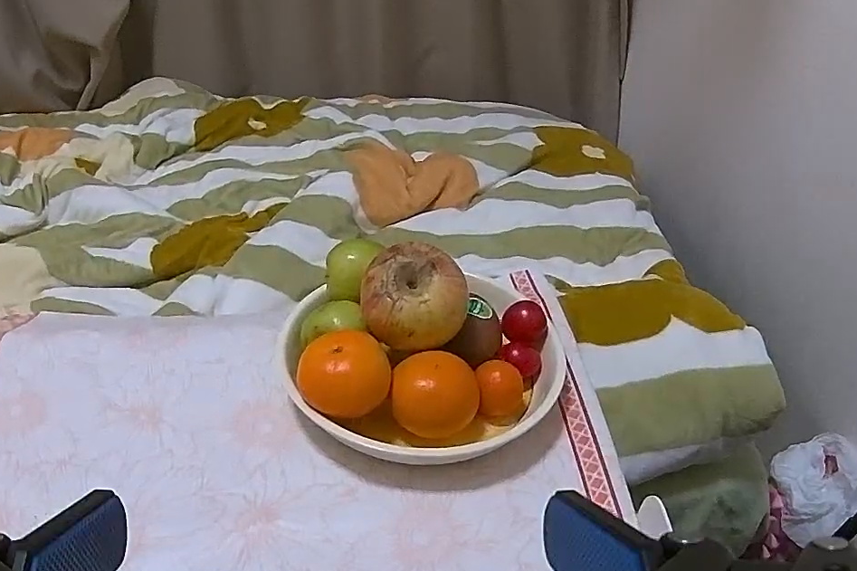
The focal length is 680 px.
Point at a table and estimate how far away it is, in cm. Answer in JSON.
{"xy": [249, 506], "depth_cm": 40.7}
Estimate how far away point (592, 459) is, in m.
0.414
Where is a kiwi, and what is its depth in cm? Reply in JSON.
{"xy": [477, 334], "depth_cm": 46.4}
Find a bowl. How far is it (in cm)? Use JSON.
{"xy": [416, 447], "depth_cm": 42.7}
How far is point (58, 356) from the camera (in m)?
0.522
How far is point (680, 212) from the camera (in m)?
1.155
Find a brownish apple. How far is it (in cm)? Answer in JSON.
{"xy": [414, 295], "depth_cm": 42.3}
